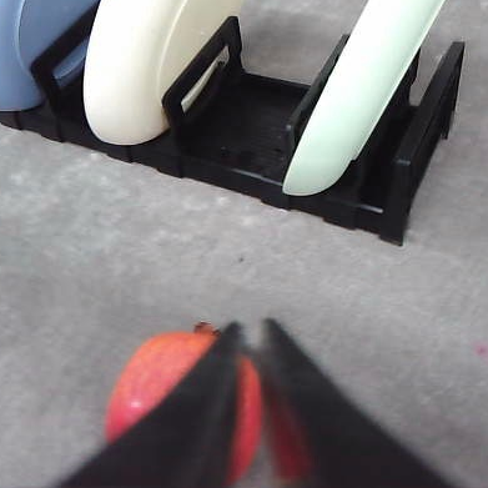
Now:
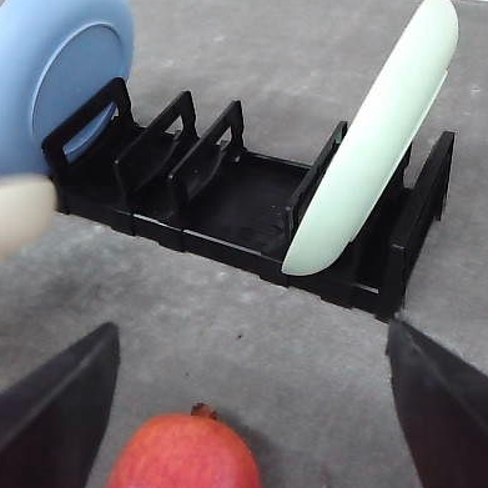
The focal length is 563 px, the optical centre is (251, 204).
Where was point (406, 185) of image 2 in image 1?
[411, 102]
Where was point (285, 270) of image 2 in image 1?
[285, 189]
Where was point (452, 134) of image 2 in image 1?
[460, 45]
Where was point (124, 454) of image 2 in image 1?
[126, 371]
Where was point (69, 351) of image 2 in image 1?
on the gripper
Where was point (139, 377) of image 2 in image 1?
[140, 300]
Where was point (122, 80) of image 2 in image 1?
out of view
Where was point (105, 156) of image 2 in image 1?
hidden
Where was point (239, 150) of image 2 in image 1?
[238, 72]
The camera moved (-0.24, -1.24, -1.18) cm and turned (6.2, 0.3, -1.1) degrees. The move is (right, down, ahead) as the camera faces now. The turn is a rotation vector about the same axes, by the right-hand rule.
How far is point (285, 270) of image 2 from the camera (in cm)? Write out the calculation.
In image 1: (285, 189)
Lens distortion: small
Corrected for the turn = (285, 189) rotated by (-6.2, -0.3, 1.1) degrees = (282, 251)
Disparity in y = 251 - 270 = -19 px
Pixels from centre = 251 - 204 = 47 px
Depth = (focal length * move down - pixels from centre * move ahead) / disparity = (563 * (-1.24) - 47 * (-1.18)) / (-19) = (-698.12 - (-55.46)) / (-19) = -642.66 / (-19) = 33.8 cm
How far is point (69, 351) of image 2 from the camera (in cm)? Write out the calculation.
In image 1: it moves with the camera, so can't triangulate
Estimated depth: about 10.9 cm
